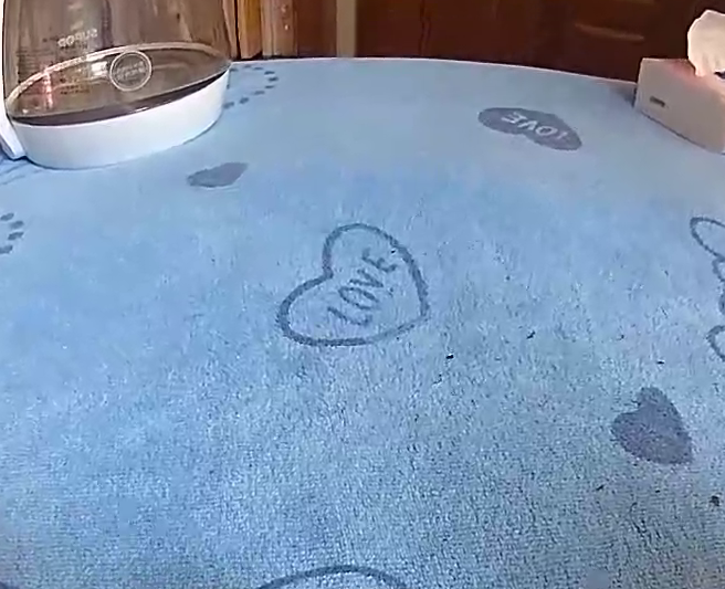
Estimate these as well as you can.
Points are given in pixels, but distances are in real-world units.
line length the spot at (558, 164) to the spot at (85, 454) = 31.1 centimetres
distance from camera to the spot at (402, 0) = 134.3 centimetres
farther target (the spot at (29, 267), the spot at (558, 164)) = the spot at (558, 164)
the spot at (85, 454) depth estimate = 19.7 centimetres
